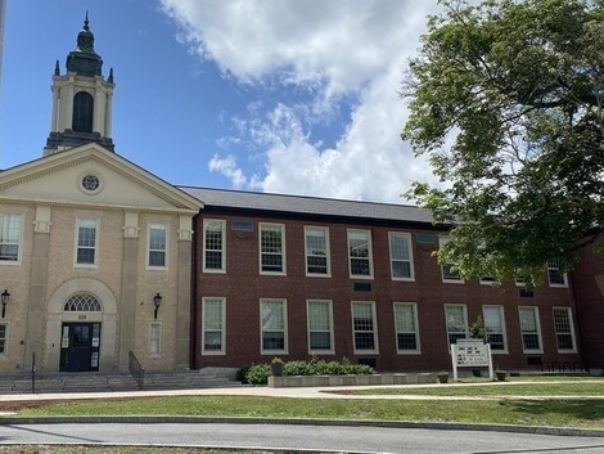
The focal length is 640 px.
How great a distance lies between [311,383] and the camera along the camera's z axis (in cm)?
2755

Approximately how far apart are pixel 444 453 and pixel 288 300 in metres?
22.4

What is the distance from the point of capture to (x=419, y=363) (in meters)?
35.5

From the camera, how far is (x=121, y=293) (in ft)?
98.2

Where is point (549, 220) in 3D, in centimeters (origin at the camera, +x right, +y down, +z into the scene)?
(736, -19, 1960)

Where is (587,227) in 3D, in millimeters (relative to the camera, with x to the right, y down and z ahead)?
(9048, -3, 20906)

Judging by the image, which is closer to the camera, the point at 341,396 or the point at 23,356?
the point at 341,396

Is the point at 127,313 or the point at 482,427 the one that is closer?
the point at 482,427

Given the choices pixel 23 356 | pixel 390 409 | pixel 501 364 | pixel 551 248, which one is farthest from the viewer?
pixel 501 364

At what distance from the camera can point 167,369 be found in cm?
2997

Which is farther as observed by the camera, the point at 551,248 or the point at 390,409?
the point at 551,248

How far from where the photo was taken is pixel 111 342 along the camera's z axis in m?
29.3

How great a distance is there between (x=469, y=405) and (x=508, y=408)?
3.19 ft

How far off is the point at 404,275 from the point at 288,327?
758cm

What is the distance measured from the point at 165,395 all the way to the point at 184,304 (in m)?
9.47

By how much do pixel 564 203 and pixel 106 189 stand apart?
20616mm

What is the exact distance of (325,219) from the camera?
116 feet

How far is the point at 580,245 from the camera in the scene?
2097 cm

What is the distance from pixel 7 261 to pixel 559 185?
75.1 feet

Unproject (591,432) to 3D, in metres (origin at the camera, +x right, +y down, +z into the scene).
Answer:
(6.19, 4.40, 14.18)

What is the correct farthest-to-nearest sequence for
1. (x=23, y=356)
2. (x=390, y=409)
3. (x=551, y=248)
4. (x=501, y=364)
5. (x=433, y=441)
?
(x=501, y=364) > (x=23, y=356) > (x=551, y=248) > (x=390, y=409) > (x=433, y=441)

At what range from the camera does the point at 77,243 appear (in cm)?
2980

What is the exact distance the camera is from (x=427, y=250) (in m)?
37.4
